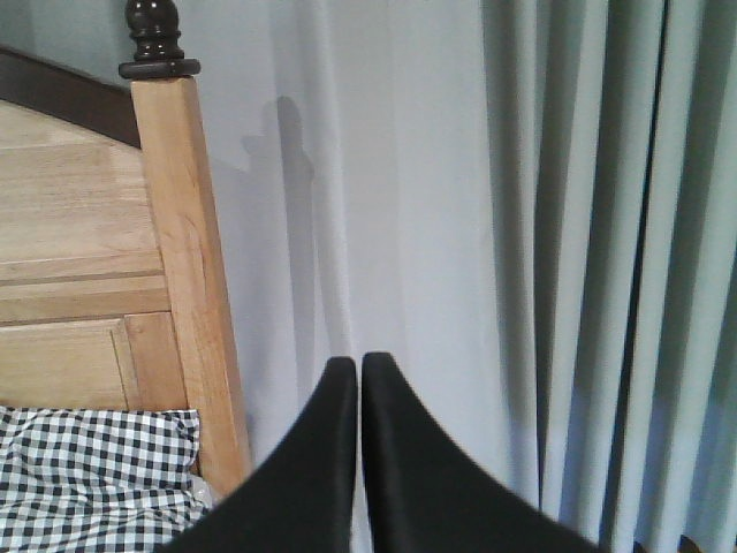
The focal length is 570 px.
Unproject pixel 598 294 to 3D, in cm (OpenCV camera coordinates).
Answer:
(42.3, 7.6, 101.3)

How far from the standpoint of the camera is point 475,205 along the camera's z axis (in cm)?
84.1

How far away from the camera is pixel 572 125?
2.894 feet

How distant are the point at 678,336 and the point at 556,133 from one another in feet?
1.468

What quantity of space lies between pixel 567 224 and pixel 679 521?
26.97 inches

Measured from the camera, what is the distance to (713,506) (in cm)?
114.6

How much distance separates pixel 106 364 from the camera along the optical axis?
2.588 ft

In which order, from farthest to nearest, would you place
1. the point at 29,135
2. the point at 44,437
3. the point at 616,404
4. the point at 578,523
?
the point at 578,523
the point at 616,404
the point at 44,437
the point at 29,135

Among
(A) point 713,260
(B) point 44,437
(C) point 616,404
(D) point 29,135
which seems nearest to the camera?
(D) point 29,135

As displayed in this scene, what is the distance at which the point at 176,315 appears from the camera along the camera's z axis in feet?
2.484

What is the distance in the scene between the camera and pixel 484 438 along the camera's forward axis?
3.004ft

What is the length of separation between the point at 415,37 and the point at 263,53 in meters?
0.214

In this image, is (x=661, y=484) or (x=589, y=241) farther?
(x=661, y=484)

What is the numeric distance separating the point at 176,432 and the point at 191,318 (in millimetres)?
167

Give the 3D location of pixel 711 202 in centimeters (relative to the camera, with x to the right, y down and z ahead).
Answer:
(57.7, -8.0, 94.4)

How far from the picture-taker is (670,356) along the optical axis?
105.6 centimetres

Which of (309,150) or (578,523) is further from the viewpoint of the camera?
(578,523)

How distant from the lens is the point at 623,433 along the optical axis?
106.4cm

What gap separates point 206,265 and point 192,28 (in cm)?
33.8

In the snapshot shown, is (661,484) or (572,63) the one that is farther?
(661,484)

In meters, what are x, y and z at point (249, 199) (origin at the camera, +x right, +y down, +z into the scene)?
(-0.165, -0.078, 0.868)

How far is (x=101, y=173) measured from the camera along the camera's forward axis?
0.712 m

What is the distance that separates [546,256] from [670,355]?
0.320m
